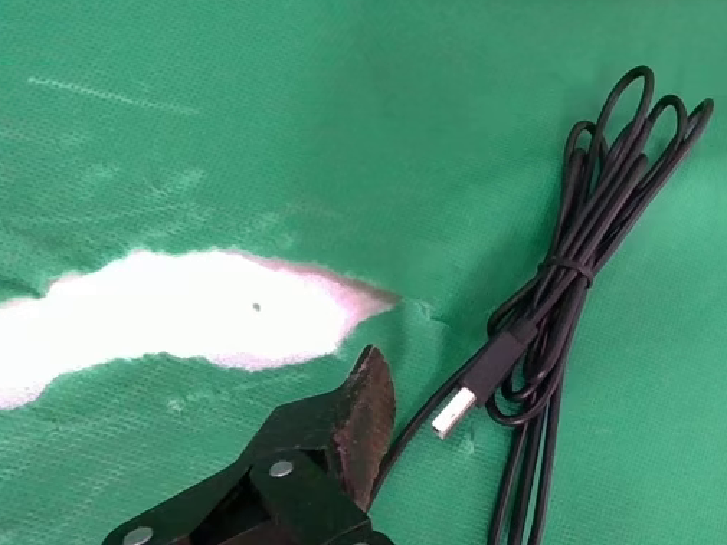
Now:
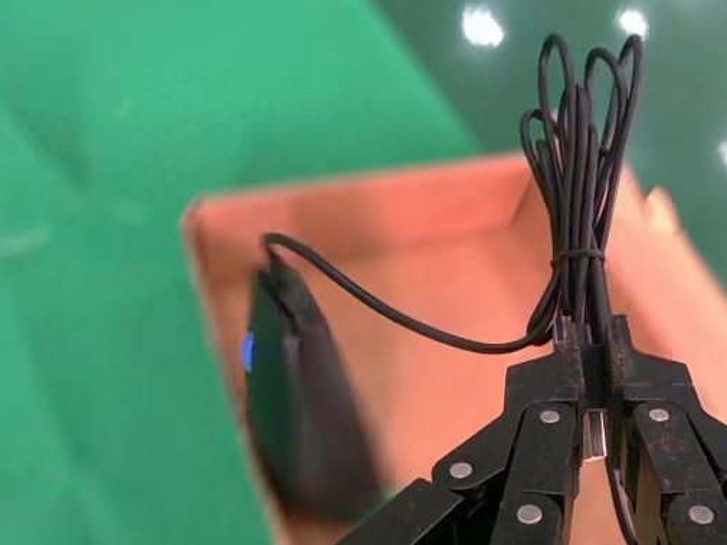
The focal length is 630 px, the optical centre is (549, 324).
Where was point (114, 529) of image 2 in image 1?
out of view
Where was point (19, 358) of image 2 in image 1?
out of view
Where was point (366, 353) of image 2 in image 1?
out of view
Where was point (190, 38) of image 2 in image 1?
out of view
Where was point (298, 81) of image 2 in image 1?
out of view
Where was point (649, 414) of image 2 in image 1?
on the gripper
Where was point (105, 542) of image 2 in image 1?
out of view
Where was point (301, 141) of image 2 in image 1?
out of view
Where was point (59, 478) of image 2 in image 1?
out of view
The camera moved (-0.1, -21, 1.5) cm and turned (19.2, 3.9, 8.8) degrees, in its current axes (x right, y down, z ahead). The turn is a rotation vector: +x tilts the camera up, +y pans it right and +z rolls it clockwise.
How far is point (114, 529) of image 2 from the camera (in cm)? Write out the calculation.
Same point in image 1: out of view, so can't triangulate
Depth ≈ 25.3 cm
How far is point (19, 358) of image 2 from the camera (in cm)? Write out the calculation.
Same point in image 1: out of view, so can't triangulate
Depth ≈ 27.3 cm
